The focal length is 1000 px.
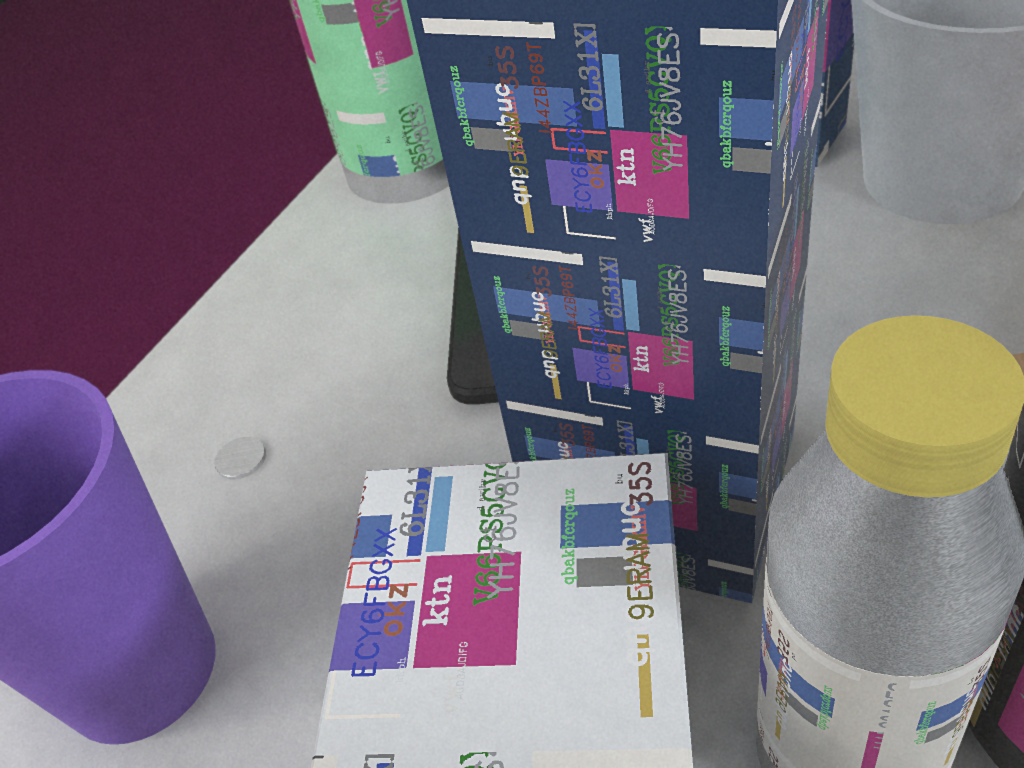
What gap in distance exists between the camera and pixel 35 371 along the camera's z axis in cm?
26.7

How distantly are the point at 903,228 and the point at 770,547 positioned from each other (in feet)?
0.826

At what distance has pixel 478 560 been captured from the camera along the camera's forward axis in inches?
9.14

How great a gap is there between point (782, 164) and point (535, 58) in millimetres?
55

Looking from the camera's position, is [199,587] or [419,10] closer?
[419,10]

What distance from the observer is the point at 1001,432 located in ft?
0.515

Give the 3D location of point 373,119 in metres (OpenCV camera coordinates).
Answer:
(-0.061, -0.116, 0.440)

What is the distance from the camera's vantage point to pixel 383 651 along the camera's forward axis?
21.9 centimetres

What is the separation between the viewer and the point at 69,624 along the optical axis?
0.809 feet

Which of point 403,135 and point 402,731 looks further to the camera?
point 403,135

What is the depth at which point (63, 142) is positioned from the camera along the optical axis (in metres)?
2.197

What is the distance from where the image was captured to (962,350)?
0.169m

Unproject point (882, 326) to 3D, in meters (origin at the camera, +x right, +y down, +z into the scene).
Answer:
(0.065, -0.010, 0.175)

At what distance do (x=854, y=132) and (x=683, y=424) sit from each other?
266mm

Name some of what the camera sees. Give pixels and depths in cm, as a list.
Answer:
- bottle (892, 553): 17.4 cm
- cup (89, 570): 24.2 cm

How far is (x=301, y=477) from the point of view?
1.183ft

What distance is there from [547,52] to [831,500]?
3.85 inches

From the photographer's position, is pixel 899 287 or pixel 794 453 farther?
pixel 899 287
